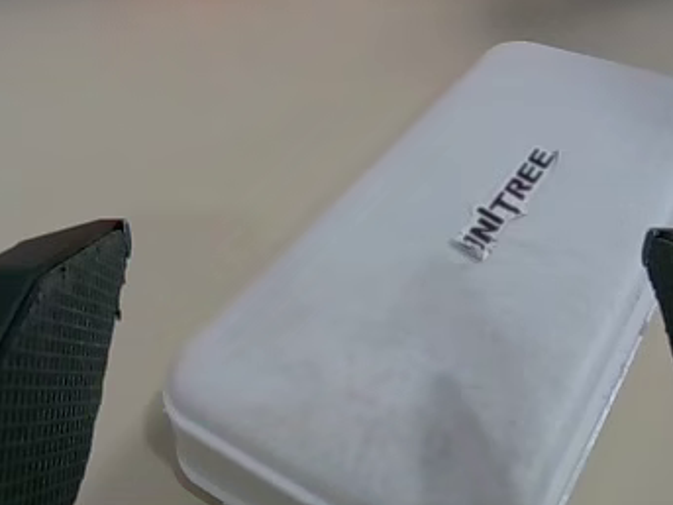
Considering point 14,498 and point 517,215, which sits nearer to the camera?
point 14,498

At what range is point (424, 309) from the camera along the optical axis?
0.16 m

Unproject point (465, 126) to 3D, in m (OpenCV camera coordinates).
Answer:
(0.036, -0.035, 0.213)

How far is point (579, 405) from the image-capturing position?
0.14m

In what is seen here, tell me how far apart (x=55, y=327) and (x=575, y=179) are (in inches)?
5.83

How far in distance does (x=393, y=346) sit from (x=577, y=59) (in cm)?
13.7

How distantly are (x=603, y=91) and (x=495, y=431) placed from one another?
131 mm

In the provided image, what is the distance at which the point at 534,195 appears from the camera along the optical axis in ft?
0.62

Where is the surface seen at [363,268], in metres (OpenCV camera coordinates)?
(0.006, 0.003, 0.169)

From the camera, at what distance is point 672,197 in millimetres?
188

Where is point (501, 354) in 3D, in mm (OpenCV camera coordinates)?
(31, 19, 148)

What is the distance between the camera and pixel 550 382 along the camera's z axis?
0.467ft

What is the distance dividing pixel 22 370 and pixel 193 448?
8.0cm

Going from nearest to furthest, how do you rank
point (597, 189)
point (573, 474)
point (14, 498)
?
point (14, 498) → point (573, 474) → point (597, 189)

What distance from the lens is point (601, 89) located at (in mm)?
227

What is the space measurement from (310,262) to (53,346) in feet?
0.32

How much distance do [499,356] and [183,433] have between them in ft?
0.20

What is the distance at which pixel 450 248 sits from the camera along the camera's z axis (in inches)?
6.84

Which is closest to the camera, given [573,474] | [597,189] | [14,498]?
[14,498]

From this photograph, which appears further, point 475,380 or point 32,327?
point 475,380

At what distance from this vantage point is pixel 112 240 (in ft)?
0.32

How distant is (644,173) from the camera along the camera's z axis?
19.6cm

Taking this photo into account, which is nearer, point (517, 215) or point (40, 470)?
point (40, 470)
